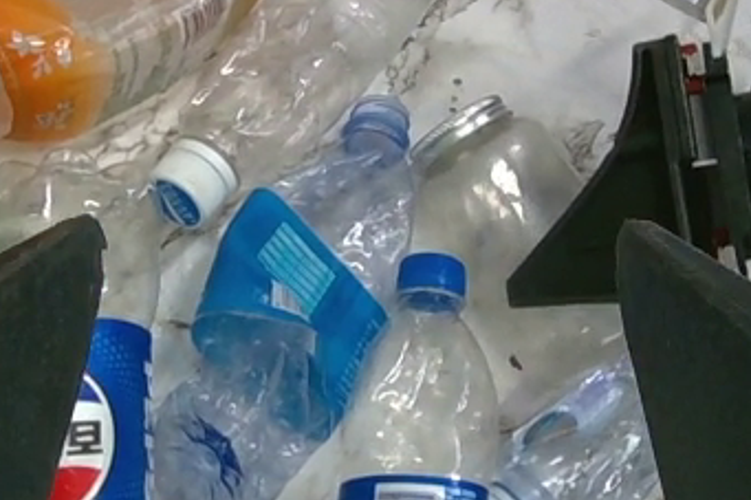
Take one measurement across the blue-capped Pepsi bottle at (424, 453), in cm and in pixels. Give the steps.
Real size ≈ 5.7 cm
Edges: (347, 448), (494, 459)
Size in the image = √((494 − 347)² + (459 − 448)²) = 147 px
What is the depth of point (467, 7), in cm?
51.7
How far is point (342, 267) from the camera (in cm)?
37.4
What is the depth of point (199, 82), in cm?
41.1
